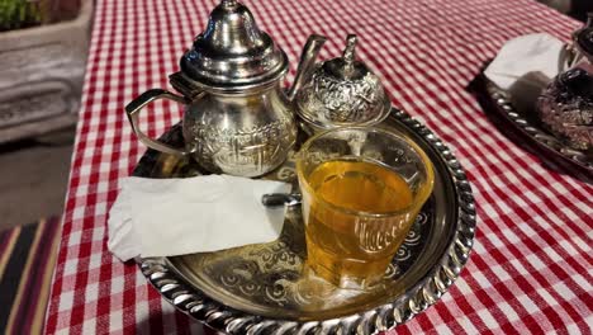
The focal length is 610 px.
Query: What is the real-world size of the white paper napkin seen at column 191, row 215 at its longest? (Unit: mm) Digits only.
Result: 110
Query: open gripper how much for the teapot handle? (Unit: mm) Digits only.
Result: 39
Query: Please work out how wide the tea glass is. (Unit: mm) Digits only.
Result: 73
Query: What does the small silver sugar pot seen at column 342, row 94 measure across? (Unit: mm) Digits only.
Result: 61
